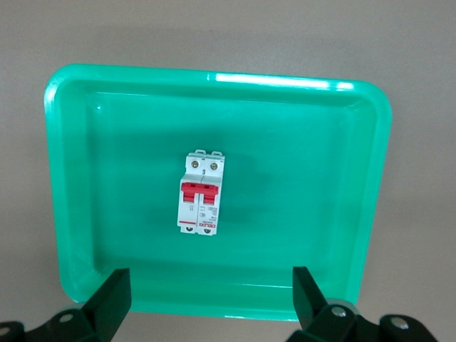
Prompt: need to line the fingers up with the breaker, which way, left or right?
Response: Left

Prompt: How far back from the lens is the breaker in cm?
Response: Around 23.8 cm

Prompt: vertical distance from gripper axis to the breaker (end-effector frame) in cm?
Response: 3.1 cm up

